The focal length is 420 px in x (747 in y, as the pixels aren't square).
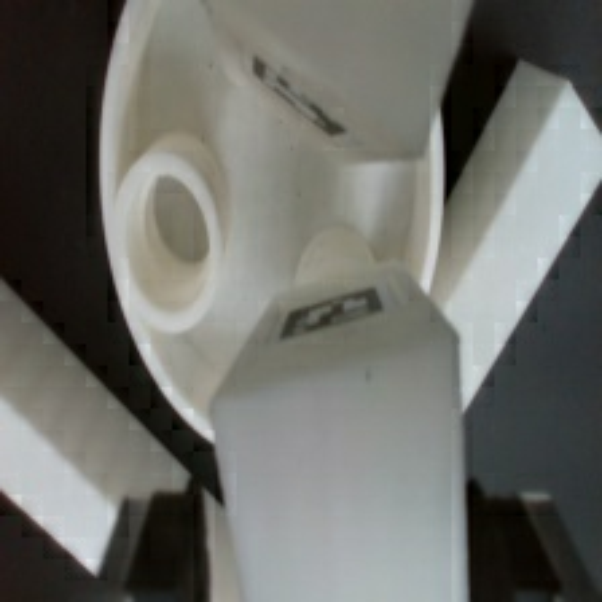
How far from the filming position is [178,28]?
138 millimetres

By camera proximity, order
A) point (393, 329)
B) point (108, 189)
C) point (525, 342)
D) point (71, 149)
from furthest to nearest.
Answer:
point (525, 342) → point (71, 149) → point (108, 189) → point (393, 329)

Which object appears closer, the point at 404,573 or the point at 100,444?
the point at 404,573

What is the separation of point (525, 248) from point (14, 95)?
0.171 metres

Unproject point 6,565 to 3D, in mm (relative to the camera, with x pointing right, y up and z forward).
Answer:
(-135, -69, 191)

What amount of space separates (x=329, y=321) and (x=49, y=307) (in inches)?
5.38

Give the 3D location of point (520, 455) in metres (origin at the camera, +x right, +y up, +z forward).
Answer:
(0.092, -0.039, 0.183)

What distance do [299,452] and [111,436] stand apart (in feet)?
0.420

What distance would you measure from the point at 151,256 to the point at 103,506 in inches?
2.06

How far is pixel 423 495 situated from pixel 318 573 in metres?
0.017

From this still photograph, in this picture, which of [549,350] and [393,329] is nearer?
[393,329]

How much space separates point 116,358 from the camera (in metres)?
0.170

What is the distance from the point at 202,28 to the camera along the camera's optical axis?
138 millimetres

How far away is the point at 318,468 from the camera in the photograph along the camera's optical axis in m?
0.061

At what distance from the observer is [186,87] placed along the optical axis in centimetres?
14.3

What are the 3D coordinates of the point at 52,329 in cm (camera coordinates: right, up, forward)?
(-9.9, -0.7, 16.7)

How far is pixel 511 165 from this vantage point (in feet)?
0.423

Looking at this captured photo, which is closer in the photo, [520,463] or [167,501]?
[167,501]

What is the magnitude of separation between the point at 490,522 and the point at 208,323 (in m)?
0.106

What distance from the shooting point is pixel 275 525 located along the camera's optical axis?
0.206 ft

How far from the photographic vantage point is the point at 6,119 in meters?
0.148

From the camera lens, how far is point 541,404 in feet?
0.584

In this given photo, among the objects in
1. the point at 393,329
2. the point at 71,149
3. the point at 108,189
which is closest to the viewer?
the point at 393,329
